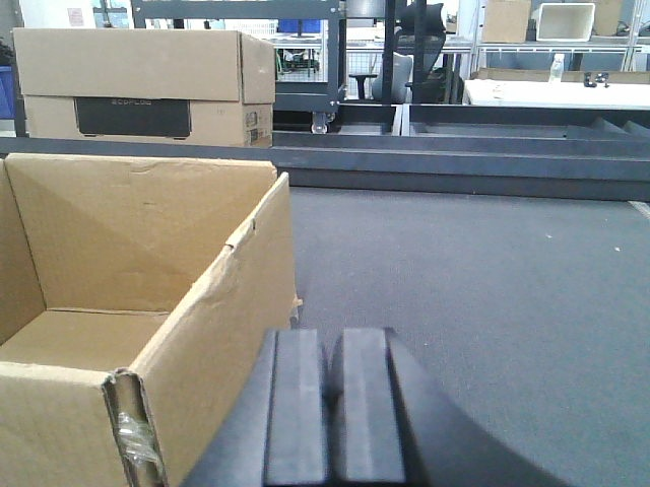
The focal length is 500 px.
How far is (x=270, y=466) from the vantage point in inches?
2.75

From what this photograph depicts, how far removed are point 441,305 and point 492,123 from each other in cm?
122.0

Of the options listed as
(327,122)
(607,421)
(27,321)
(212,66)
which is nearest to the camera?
(607,421)

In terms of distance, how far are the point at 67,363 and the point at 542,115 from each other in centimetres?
157.6

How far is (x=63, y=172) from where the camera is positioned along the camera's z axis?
1.786 ft

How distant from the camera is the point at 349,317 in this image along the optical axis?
60.9 cm

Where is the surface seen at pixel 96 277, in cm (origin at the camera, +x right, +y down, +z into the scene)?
(-26.7, 6.1, 59.6)

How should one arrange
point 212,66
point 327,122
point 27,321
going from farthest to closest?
point 327,122
point 212,66
point 27,321

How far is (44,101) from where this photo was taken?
41.65 inches

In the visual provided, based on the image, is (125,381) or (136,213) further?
(136,213)

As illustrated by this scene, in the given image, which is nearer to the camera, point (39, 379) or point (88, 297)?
point (39, 379)

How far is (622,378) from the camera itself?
1.647ft

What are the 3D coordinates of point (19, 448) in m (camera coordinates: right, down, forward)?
(-0.143, 0.105, 0.237)

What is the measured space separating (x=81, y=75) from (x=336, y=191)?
0.57 meters

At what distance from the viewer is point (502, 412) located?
0.47 meters

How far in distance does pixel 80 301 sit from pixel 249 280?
0.33 m

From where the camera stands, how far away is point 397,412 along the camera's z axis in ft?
0.27

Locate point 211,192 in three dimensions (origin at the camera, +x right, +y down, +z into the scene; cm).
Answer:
(-11.7, -3.5, 52.4)

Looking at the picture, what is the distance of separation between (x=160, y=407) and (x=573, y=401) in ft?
1.30

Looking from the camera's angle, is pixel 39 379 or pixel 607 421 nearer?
pixel 39 379

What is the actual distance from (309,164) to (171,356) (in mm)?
788

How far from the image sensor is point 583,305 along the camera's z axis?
617 mm

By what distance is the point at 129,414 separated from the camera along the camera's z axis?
9.24 inches
